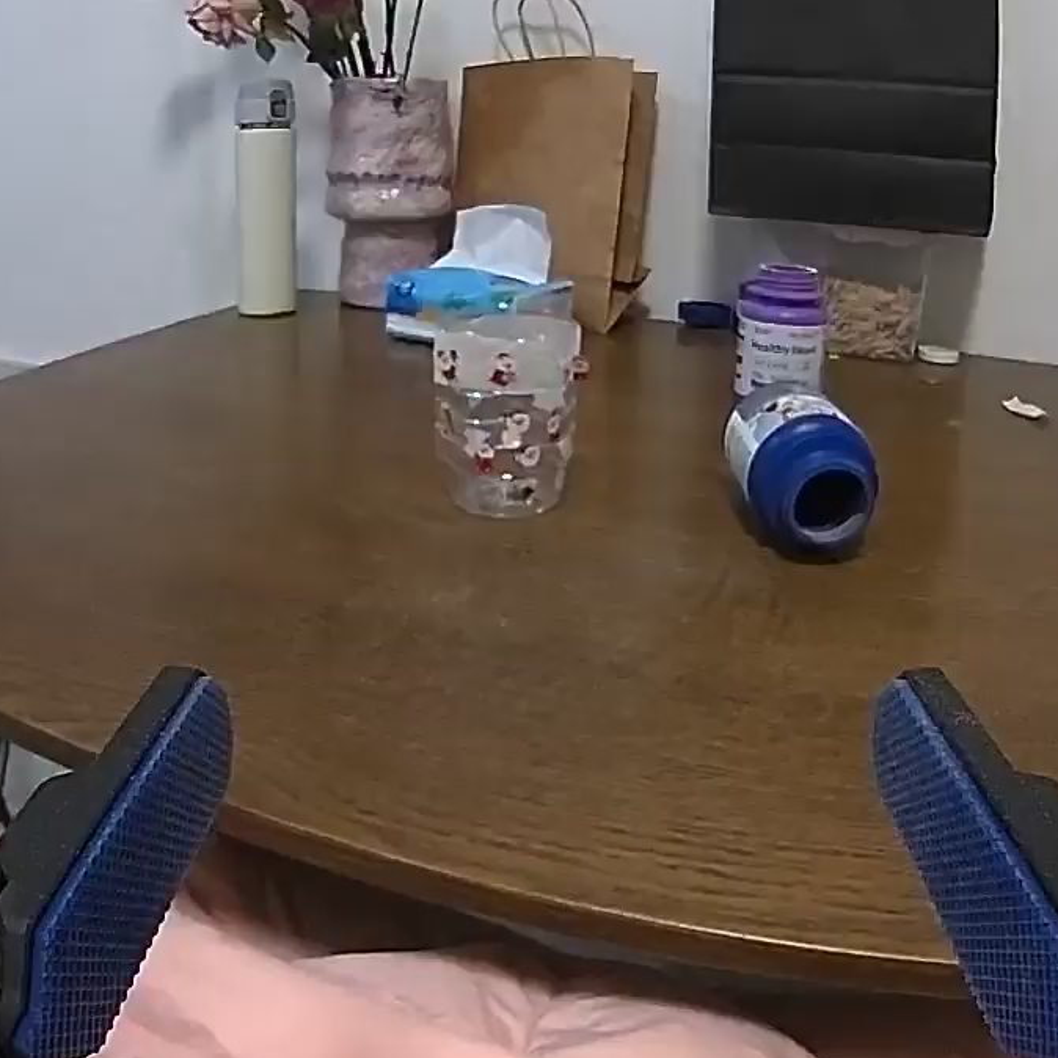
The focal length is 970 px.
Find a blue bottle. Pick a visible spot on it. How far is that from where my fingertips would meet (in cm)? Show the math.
Where the fingertips would meet: at (558, 674), depth ~ 12.9 cm
Blue bottle: at (806, 468), depth ~ 40.9 cm
Forward = object depth - fingertip depth = 40.9 - 12.9 = 28.0 cm
Right of the fingertips ~ 11.0 cm
Down from the fingertips ~ -1.1 cm
Straight-line distance = sqrt(forward**2 + right**2 + down**2) = sqrt(28.0**2 + 11.0**2 + (-1.1)**2) = 30.1 cm
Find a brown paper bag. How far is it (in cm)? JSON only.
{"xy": [553, 127], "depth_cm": 90.7}
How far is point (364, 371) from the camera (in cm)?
72.8
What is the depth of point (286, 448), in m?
0.553
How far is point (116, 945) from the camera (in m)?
0.073
